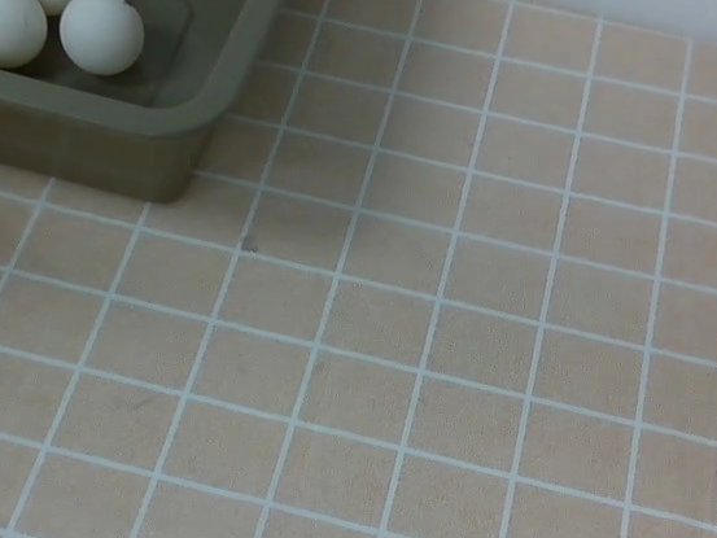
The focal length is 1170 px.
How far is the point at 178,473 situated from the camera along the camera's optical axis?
18.70 inches

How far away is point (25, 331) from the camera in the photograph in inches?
20.01

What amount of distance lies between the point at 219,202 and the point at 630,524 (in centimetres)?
23.6

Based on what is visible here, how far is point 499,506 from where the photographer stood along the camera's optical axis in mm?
478

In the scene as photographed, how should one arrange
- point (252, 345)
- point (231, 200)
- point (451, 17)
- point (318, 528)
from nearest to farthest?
point (318, 528), point (252, 345), point (231, 200), point (451, 17)

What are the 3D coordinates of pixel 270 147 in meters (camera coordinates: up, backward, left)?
(0.059, -0.579, 0.043)

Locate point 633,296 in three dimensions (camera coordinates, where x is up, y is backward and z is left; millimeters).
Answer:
(-13, -544, -126)

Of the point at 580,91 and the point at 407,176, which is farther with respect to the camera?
the point at 580,91

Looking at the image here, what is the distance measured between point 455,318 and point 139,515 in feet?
0.545

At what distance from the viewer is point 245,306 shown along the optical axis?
1.721ft

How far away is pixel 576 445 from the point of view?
49.7 cm

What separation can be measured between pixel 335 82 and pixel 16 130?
16.8cm

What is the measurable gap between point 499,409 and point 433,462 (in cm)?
4.0

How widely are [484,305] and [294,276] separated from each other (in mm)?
87

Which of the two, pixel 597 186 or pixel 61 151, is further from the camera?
pixel 597 186

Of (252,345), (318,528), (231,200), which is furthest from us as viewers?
(231,200)

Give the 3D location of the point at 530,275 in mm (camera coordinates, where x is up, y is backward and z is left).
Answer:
(-3, -547, -79)

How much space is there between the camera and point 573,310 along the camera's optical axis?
1.764ft

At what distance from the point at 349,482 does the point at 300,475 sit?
0.81 inches

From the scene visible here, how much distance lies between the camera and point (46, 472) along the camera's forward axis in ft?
1.545

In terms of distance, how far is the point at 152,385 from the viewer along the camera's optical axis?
49.8 centimetres

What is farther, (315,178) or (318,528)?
(315,178)

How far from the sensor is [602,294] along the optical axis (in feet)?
1.784
